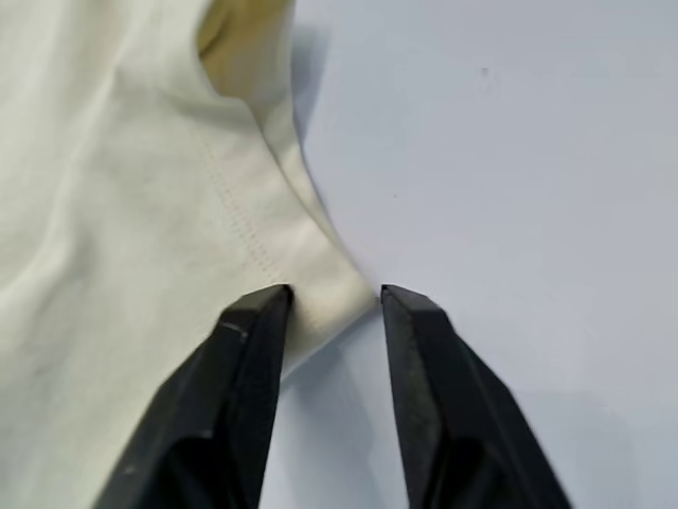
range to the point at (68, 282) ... 0.10m
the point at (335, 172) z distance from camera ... 0.11m
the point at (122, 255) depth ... 0.11m
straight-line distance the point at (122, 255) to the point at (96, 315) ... 0.02m
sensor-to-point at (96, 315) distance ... 0.10m
